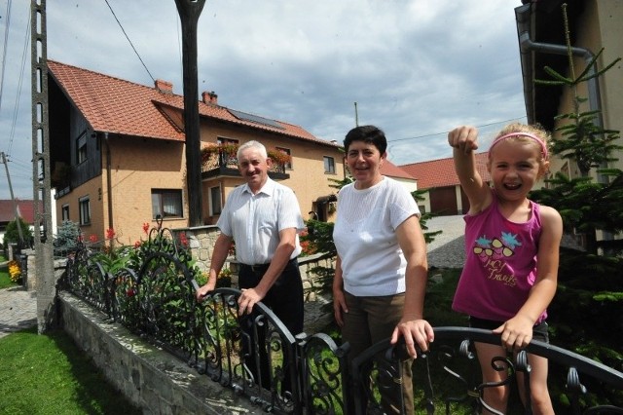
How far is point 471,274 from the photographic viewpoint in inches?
60.6

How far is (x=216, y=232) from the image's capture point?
9.06 meters

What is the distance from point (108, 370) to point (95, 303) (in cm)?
128

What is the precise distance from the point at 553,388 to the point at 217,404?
6.46 feet

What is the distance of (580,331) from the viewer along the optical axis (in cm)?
231

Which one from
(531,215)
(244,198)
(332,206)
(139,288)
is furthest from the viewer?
(332,206)

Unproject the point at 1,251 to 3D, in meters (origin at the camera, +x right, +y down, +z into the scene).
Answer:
(-27.91, 3.99, 34.38)

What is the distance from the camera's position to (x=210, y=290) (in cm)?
244

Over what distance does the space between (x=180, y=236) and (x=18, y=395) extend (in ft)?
15.3

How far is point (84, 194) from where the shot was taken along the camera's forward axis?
49.3 feet

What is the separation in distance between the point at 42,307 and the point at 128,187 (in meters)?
8.64

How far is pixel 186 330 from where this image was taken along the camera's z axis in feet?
9.21

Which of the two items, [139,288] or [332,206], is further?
[332,206]

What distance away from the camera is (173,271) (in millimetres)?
3139

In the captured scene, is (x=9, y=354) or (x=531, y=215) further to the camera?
(x=9, y=354)

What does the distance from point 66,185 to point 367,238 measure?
1915 centimetres

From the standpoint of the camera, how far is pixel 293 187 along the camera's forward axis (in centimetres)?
1981

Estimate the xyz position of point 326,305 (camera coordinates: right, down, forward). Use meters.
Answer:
(0.17, 1.12, 4.38)

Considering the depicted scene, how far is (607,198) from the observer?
91.0 inches

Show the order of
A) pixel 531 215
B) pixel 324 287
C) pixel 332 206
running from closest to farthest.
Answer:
1. pixel 531 215
2. pixel 324 287
3. pixel 332 206

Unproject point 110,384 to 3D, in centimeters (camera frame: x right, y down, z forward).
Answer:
(-192, 169, 364)

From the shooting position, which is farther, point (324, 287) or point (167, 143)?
point (167, 143)

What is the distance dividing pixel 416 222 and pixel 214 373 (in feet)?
5.50
